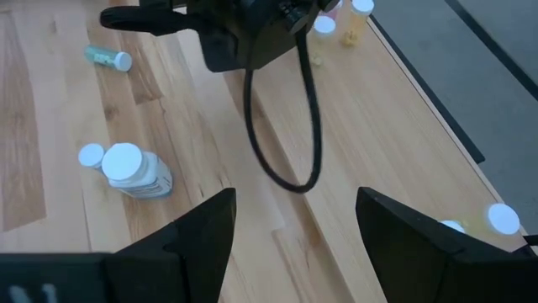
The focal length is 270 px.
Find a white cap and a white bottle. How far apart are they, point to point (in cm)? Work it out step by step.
White cap: at (501, 215), depth ~ 23.7 cm
White bottle: at (135, 169), depth ~ 26.4 cm
Offset in the image plane ~ 33.6 cm
Depth offset = 26.4 - 23.7 = 2.7 cm
Total distance = sqrt(offset in the image plane**2 + depth offset**2) = sqrt(33.6**2 + 2.7**2) = 33.7 cm
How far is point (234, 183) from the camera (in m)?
0.348
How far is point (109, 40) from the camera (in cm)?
43.0
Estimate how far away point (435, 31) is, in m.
1.570
